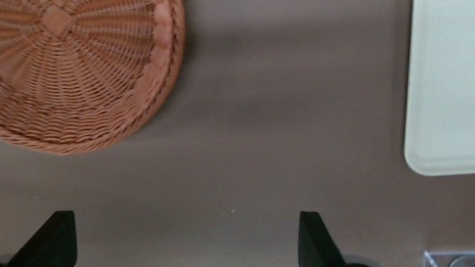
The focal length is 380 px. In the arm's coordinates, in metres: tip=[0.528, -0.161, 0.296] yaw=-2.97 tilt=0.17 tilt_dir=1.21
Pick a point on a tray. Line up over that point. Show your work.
Tray: at (470, 52)
Spot straight below the gripper: (228, 63)
Offset right in the image ≈ 0.266 m
Offset up in the image ≈ 0.016 m
Image right, in the arm's axes = (cos(yaw), sin(yaw)) = (cos(-2.97), sin(-2.97)) = (-0.985, -0.171)
Image up, in the arm's axes = (-sin(yaw), cos(yaw)) = (0.171, -0.985)
Move = offset right * image right + offset up * image up = 0.266 * (-0.985, -0.171) + 0.016 * (0.171, -0.985) = (-0.259, -0.061) m
Goal = tip + move = (0.528, -0.161) + (-0.259, -0.061) = (0.269, -0.222) m
Distance to move = sqrt((-0.259)^2 + (-0.061)^2) = 0.266 m
Lined up to begin with (within 0.02 m)? 0.266 >= 0.02, so no
